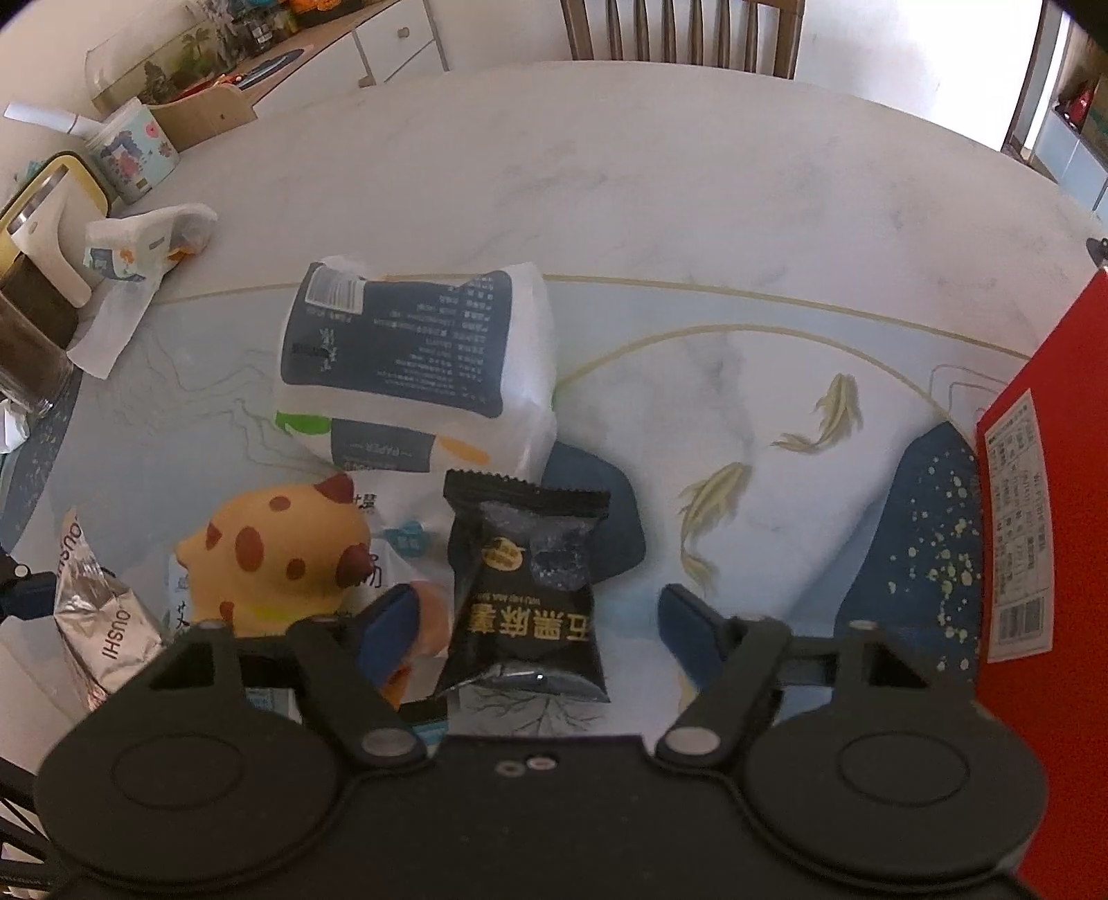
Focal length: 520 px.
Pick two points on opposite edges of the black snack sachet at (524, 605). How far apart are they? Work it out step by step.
Physical span ≈ 5.9 cm
Endpoints: (522, 675), (530, 483)
Apparent span = √((530 - 522)² + (675 - 483)²) = 192 px
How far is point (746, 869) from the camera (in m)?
0.035
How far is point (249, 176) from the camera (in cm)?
36.5
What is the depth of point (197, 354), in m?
0.263
